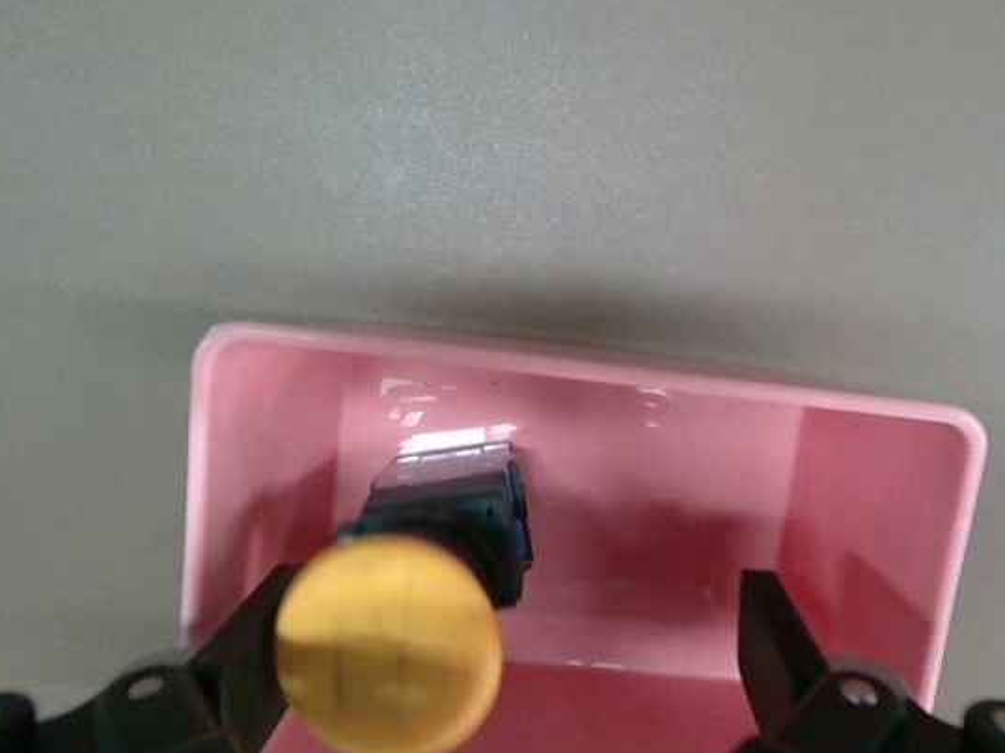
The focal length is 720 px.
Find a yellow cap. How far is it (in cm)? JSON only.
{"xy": [386, 629], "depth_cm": 11.5}
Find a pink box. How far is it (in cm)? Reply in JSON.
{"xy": [677, 476], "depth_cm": 20.5}
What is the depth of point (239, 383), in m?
0.13
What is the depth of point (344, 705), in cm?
11.6
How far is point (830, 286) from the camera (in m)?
0.20
